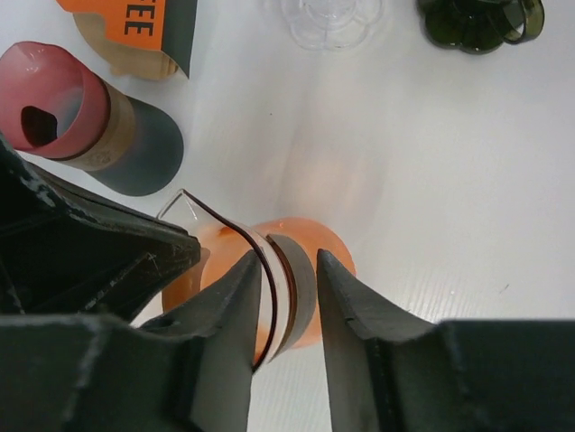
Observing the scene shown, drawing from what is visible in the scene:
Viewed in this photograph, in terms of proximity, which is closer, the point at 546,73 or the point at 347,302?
the point at 347,302

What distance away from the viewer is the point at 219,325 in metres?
0.074

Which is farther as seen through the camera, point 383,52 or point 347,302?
point 383,52

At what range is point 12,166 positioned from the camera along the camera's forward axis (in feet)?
0.263

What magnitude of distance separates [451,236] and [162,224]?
246mm

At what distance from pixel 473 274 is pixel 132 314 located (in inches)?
10.61

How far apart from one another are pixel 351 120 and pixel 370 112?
0.062 ft

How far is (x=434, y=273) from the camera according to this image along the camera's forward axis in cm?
30.1

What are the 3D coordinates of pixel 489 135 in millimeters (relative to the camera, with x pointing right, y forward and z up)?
(179, 309, 72)

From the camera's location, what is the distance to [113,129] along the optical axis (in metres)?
0.251

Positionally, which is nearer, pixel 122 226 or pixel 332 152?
pixel 122 226

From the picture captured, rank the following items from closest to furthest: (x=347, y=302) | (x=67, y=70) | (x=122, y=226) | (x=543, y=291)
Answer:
(x=347, y=302) < (x=122, y=226) < (x=67, y=70) < (x=543, y=291)

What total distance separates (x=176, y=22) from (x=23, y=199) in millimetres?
297

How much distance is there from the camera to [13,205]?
0.087 m

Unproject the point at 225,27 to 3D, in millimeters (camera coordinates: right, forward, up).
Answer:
(-63, 354, 189)

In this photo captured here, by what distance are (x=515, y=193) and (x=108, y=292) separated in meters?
0.317

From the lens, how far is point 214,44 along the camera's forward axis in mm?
353

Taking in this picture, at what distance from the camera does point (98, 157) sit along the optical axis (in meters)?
0.255

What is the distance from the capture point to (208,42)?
0.354m

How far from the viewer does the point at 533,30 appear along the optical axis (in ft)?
0.847

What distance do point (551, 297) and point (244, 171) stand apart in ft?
0.940

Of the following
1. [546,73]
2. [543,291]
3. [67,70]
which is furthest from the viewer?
[546,73]

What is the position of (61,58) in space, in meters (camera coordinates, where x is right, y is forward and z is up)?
(-0.150, 0.234, 0.105)
